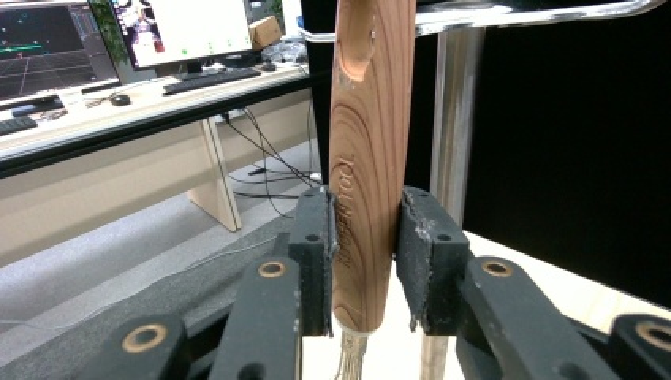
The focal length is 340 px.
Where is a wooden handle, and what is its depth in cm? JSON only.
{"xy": [375, 21], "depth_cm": 7.9}
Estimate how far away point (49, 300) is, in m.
1.27
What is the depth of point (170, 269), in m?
1.38
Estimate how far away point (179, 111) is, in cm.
88.9
